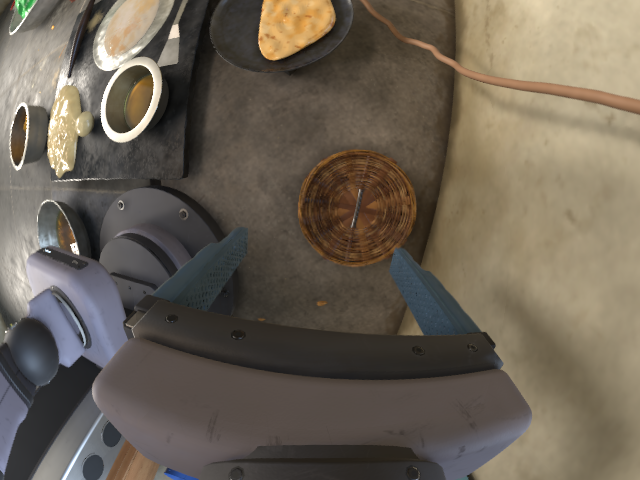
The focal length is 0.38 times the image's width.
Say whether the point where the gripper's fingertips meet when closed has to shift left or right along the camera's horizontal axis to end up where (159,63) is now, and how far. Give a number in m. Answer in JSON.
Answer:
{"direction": "left", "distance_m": 0.373}

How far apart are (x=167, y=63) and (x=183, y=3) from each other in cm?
17.5

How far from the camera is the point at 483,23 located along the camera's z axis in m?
0.272

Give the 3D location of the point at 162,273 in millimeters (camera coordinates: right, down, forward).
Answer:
(-338, 72, 439)

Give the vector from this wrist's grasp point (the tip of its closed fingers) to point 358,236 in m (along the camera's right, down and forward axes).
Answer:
(0.088, -0.017, 0.344)

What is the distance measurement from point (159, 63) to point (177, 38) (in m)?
0.072

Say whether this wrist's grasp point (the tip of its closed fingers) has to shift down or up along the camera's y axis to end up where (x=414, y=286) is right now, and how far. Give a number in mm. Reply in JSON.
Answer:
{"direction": "down", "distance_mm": 23}

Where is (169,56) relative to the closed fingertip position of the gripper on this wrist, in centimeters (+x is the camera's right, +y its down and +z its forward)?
(-34.5, -42.9, 15.4)

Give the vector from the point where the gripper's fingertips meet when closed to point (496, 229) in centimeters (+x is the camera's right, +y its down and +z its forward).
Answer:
(28.1, -2.6, 10.6)

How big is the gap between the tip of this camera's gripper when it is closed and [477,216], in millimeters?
328

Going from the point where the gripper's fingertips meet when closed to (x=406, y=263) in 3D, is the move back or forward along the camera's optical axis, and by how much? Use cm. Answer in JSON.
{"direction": "back", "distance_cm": 3.1}

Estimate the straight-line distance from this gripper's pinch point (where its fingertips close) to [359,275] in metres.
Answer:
0.403

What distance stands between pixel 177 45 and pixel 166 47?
0.108 feet

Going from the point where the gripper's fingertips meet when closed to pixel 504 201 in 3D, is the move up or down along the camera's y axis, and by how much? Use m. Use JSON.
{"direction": "up", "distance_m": 0.070}

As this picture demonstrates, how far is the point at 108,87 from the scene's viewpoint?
313 mm

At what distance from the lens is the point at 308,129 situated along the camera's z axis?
48.3 cm

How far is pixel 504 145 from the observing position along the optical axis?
292 mm

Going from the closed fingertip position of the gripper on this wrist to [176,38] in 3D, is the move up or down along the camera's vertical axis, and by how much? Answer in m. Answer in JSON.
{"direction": "up", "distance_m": 0.474}

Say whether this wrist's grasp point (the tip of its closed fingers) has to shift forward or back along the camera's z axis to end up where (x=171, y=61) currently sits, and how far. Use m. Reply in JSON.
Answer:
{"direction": "forward", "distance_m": 0.159}

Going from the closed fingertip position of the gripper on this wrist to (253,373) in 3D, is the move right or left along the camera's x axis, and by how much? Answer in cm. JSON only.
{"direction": "left", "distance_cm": 1.8}
